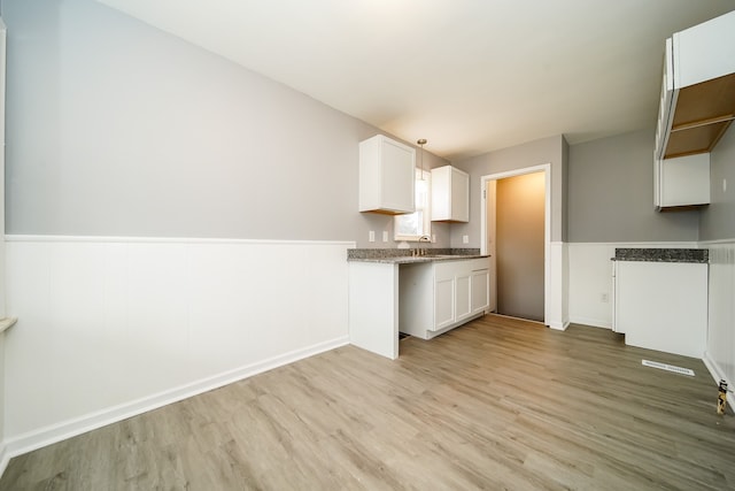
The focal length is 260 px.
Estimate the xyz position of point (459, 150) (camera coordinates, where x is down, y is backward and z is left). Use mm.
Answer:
(-1394, -3822, -1352)

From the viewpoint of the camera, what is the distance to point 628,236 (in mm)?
3211

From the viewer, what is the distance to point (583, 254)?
3.51 metres

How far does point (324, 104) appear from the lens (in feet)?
8.54

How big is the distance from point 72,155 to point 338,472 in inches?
84.7

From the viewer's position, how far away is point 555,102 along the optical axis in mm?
2549

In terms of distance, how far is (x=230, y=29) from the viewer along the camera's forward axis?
1.73 m

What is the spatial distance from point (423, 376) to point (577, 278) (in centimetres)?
290

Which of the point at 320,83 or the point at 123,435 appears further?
the point at 320,83

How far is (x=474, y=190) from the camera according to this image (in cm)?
404

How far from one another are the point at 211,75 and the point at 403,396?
8.74 ft

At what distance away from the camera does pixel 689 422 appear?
1466mm

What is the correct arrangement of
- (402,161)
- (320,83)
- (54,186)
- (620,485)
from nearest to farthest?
(620,485) < (54,186) < (320,83) < (402,161)

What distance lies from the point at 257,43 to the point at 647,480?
3204mm

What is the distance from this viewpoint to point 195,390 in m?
1.81

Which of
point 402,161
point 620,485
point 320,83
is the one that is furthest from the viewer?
point 402,161

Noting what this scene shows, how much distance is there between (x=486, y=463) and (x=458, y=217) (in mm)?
3102

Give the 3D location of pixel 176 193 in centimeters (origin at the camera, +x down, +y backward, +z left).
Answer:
(-35, -177, 129)

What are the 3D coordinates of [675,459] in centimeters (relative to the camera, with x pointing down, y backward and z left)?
(99, -122, -143)

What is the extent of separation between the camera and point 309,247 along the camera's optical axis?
246 centimetres

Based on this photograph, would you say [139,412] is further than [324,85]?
No

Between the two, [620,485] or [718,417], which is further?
[718,417]

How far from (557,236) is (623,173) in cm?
112
